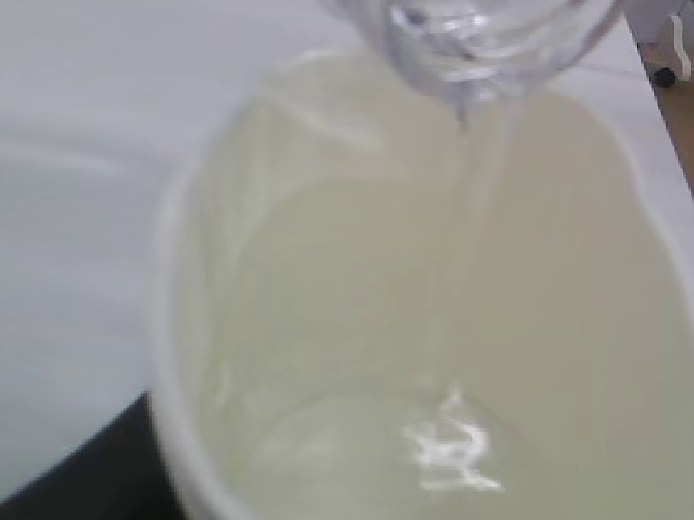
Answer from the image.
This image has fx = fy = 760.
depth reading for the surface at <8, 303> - 22.3 cm
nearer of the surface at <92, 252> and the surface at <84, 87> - the surface at <92, 252>
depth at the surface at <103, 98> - 29.7 cm
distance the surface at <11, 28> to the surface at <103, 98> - 6.1 cm
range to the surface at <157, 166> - 27.5 cm
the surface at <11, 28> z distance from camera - 31.9 cm
